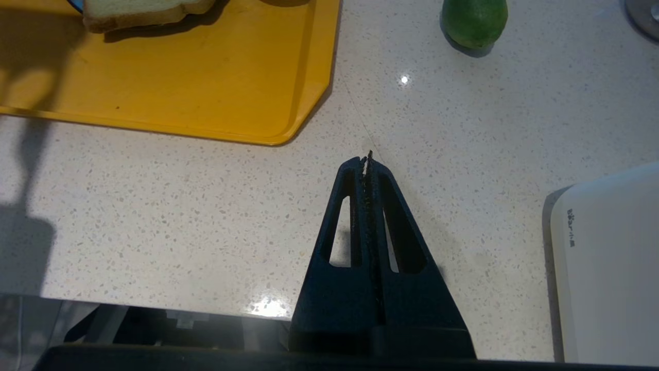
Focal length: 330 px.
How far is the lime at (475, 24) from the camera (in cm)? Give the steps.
Real size ≈ 6.3 cm
Endpoints: (443, 24), (505, 24)
Size in pixels = 505 - 443 = 62 px
Depth = focal length · real size / size in pixels = 330 · 6.3 / 62 = 33.5 cm
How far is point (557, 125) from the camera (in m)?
0.373
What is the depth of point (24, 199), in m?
0.315
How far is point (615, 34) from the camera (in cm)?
41.3
